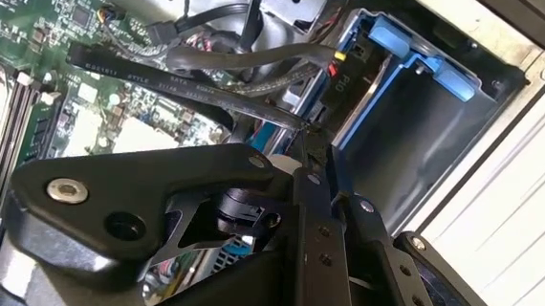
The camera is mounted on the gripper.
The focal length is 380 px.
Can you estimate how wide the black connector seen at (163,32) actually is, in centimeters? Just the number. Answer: 1.9
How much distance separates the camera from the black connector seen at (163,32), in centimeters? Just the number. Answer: 25.7
